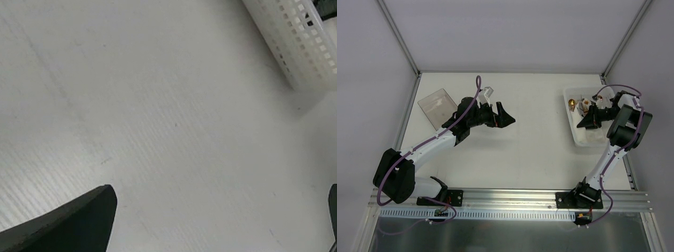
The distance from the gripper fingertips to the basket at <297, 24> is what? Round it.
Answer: 13 in
